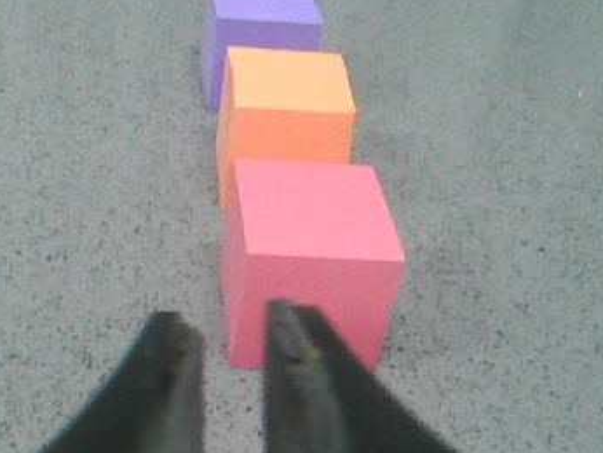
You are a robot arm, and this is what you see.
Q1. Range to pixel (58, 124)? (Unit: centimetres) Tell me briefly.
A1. Around 46.2 centimetres.

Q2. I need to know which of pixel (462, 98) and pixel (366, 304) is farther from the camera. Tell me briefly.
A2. That's pixel (462, 98).

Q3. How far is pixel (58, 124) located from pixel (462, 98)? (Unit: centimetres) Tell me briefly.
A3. ~25.8 centimetres

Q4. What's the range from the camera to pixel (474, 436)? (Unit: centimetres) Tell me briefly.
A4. Approximately 34.1 centimetres.

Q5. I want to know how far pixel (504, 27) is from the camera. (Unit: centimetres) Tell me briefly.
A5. Estimated at 65.8 centimetres.

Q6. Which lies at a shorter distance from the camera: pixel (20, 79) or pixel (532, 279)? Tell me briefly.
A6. Pixel (532, 279), I think.

